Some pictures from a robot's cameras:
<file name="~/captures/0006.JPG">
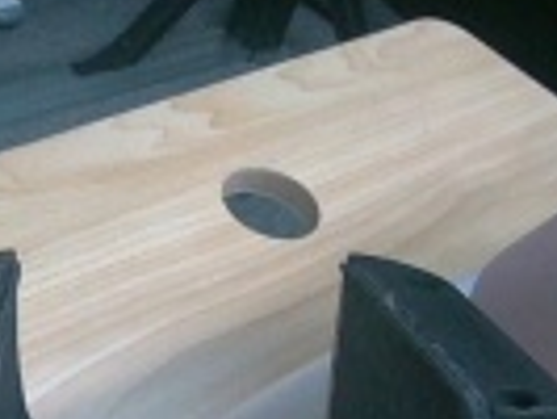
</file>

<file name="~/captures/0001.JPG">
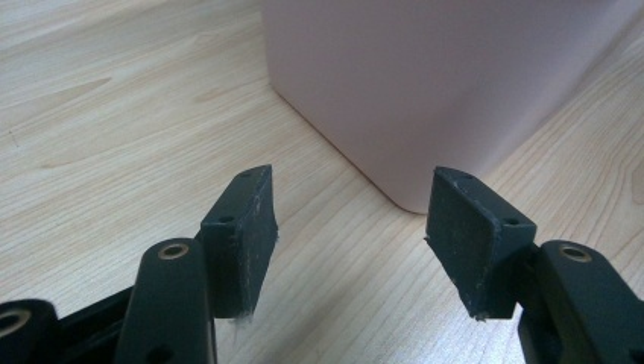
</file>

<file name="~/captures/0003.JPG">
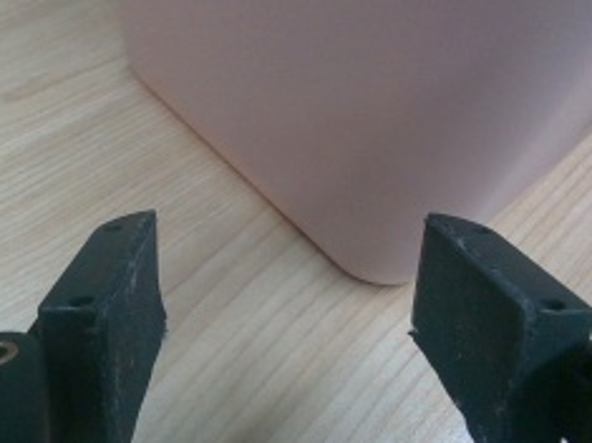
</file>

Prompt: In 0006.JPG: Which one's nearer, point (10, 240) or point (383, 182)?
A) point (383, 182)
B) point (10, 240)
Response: B

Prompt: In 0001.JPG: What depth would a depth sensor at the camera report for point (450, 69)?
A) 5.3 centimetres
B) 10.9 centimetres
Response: B

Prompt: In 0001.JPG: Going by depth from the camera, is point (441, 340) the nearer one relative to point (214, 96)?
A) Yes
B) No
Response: A

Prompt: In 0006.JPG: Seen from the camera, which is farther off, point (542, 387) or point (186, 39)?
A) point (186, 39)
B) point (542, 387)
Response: A

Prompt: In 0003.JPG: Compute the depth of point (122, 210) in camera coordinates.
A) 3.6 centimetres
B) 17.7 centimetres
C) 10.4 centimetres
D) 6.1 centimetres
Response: B

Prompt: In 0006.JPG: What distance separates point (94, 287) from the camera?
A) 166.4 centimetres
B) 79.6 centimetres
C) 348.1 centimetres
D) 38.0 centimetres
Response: D

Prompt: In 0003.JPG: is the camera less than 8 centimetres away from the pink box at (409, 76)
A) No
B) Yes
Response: A

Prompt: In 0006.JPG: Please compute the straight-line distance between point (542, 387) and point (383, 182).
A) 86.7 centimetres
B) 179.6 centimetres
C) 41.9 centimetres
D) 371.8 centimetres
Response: C

